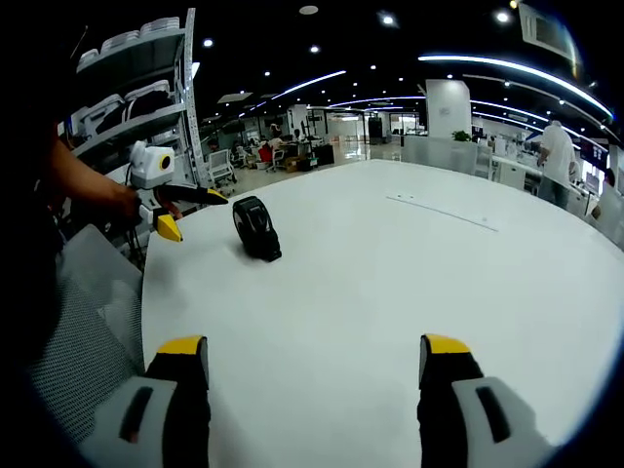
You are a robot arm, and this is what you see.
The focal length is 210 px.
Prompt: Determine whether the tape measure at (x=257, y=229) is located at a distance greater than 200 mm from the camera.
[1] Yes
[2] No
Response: [1]

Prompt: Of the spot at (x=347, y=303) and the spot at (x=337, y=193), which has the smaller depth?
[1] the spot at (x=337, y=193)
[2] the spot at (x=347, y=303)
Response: [2]

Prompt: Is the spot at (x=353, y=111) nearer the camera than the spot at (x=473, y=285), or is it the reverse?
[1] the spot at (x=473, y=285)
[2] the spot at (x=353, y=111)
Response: [1]

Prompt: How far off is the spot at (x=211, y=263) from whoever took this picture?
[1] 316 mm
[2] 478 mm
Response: [1]

